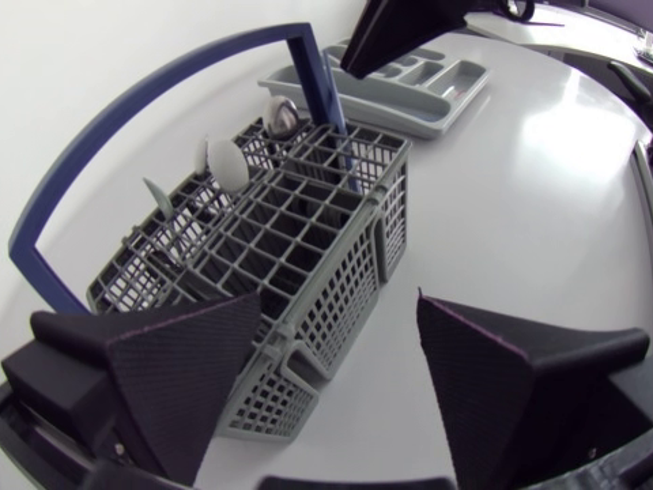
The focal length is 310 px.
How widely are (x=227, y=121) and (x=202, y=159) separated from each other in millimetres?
399

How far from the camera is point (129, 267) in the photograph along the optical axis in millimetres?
180

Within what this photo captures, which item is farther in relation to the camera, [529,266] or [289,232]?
[529,266]

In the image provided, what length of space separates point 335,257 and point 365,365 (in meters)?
0.12

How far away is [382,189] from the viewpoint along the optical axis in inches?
7.03

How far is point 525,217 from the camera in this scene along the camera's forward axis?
0.921 feet

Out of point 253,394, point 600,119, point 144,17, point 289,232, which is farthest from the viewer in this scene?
point 144,17

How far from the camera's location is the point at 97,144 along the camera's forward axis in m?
0.09

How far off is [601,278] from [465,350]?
0.28 m

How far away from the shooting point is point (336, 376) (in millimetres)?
229

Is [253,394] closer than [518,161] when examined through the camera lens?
Yes

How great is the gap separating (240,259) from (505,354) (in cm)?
13.8

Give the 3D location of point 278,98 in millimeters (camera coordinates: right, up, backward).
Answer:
(-40, 115, -223)

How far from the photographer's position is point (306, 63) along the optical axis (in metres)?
0.18

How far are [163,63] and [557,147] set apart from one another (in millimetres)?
777

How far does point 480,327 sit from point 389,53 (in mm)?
174

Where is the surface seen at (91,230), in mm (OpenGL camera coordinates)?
(-414, 15, -427)

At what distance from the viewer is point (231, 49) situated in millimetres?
117

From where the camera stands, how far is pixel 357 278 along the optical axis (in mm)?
196

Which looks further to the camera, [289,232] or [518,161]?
[518,161]

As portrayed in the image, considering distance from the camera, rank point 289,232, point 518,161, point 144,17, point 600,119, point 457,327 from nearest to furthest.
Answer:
point 457,327 → point 289,232 → point 518,161 → point 600,119 → point 144,17

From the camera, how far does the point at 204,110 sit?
2.023 ft

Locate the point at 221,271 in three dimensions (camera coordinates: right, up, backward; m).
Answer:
(-0.060, -0.016, -0.168)
